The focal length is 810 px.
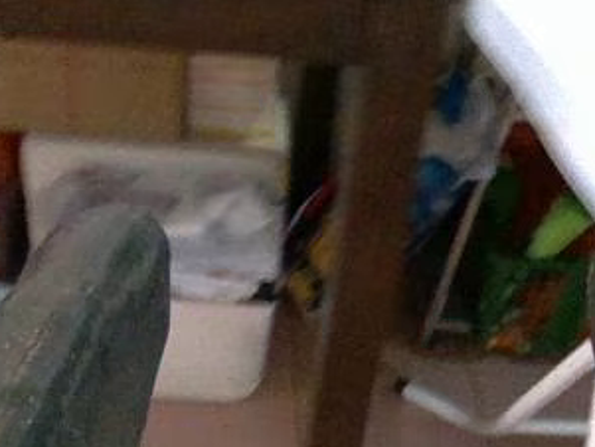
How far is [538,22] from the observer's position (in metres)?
0.491

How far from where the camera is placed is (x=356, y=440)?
0.913 metres

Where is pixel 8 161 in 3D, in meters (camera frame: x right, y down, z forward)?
(-0.428, -0.094, 1.211)

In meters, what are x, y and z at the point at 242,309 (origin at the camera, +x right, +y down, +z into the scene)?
(-0.068, 0.108, 1.023)

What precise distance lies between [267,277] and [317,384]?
0.593 ft

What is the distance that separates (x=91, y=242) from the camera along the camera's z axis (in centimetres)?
9.0

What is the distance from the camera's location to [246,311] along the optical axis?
1.026m

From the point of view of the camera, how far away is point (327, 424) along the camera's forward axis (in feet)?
2.941

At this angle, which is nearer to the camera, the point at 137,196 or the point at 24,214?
the point at 137,196

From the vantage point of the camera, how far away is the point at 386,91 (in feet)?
2.188

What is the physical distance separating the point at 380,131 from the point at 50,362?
63.4 centimetres

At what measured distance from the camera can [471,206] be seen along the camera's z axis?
1.096 metres

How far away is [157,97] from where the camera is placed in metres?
1.139

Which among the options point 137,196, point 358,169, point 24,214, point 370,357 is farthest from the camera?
point 24,214

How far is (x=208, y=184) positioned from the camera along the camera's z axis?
44.11 inches

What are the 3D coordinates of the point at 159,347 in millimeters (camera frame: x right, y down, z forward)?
(-17, 15, 100)

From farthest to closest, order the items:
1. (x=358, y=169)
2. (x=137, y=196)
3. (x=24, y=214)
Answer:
(x=24, y=214)
(x=137, y=196)
(x=358, y=169)

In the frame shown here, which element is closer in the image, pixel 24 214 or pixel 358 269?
pixel 358 269

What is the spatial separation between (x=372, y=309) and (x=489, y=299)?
402 millimetres

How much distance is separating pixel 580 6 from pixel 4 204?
941mm

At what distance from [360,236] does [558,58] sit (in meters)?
0.342

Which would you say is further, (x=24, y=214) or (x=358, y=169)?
(x=24, y=214)
